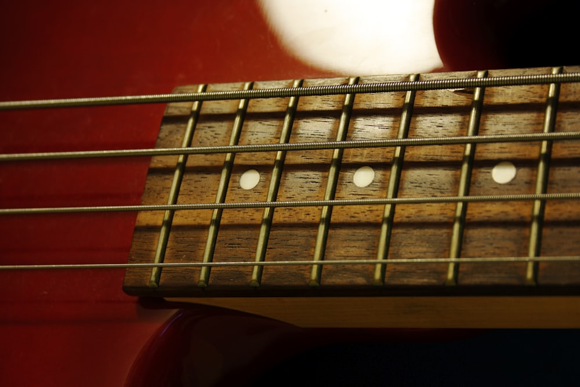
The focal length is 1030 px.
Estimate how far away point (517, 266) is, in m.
0.272
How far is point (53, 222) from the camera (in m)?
0.341
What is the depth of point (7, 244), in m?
0.343
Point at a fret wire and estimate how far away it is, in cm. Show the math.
Position in the image: (543, 180)
Opposite edges: (530, 285), (557, 67)
Size in pixels = √((557 − 530)² + (285 − 67)²) = 220 px
Physical size ≈ 5.9 cm
Depth = focal length × physical size ÷ size in pixels = 1030 × 5.9 ÷ 220 = 27.6 cm
